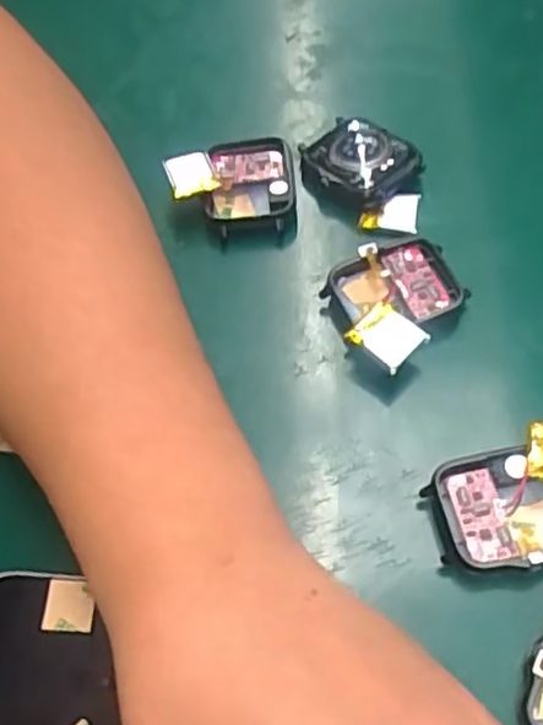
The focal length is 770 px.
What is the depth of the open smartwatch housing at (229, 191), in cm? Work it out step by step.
Edges: (166, 177), (295, 177)
Real size ≈ 5.3 cm
Size in the image = 295 - 166 = 129 px
Depth = focal length × real size / size in the image = 770 × 5.3 / 129 = 31.6 cm
